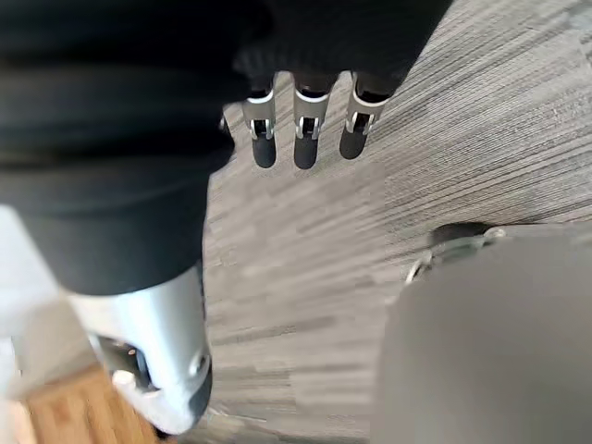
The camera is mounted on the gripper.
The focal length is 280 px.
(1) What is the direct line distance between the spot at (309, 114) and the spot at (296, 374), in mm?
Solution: Looks like 791 millimeters.
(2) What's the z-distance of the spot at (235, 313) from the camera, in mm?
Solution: Somewhere near 912 millimeters.
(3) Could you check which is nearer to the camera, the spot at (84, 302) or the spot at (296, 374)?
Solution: The spot at (84, 302) is the nearer one.
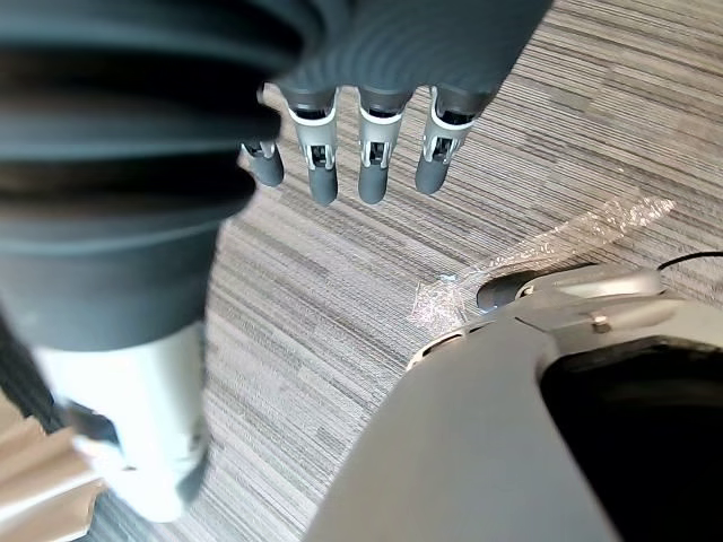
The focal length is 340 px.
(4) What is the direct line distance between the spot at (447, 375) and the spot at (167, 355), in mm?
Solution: Looks like 87 millimeters.
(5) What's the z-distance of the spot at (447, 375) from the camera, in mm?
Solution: Somewhere near 119 millimeters.
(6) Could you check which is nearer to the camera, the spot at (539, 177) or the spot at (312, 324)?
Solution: The spot at (539, 177) is the nearer one.
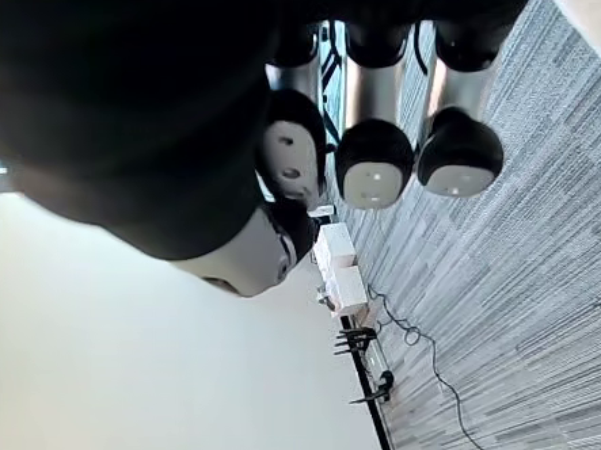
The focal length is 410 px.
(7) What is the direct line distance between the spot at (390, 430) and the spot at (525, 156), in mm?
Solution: Looks like 1948 millimeters.
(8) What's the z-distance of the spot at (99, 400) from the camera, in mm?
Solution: Somewhere near 2092 millimeters.
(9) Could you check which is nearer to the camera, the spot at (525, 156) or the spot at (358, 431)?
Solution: The spot at (525, 156) is the nearer one.
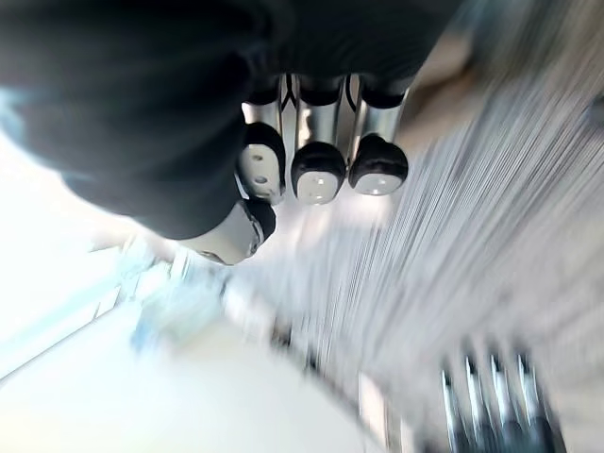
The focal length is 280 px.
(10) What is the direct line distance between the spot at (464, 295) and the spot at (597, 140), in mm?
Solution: Looks like 478 millimeters.
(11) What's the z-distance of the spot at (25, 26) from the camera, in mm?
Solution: Somewhere near 40 millimeters.
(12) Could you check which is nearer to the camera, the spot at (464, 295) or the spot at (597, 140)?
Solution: The spot at (597, 140) is the nearer one.
